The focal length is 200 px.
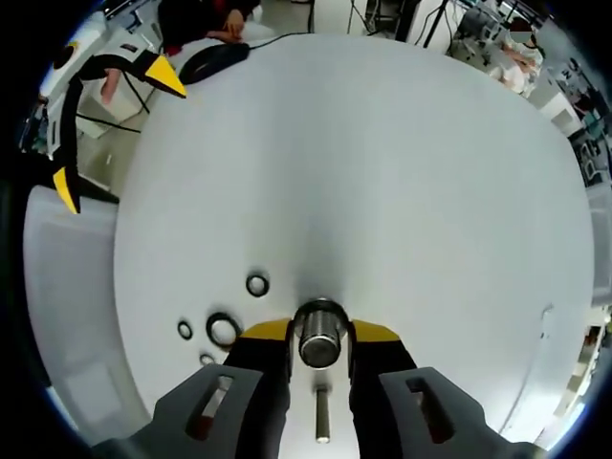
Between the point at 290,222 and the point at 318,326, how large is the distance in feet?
0.280

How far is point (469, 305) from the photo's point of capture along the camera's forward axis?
0.138m

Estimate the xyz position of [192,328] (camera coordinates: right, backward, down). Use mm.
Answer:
(-108, -144, 85)

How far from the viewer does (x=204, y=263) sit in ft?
0.502

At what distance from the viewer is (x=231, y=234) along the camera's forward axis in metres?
0.156

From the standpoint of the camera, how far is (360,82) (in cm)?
17.8

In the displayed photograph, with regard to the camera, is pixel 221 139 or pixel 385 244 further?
pixel 221 139

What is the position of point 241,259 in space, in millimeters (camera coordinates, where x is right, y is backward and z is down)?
(-57, -153, 20)

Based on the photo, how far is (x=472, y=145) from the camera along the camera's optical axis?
16.4 centimetres

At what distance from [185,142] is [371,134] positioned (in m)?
0.193

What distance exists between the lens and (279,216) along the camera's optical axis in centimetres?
15.7

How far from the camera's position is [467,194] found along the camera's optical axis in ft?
0.508

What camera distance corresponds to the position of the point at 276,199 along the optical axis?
15.9 cm

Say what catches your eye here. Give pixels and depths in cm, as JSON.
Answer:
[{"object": "large bolt", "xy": [320, 347], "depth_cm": 8.1}]

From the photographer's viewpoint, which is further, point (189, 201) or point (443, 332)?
point (189, 201)

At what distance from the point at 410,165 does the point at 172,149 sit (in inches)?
9.79

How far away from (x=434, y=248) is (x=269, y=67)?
0.275m
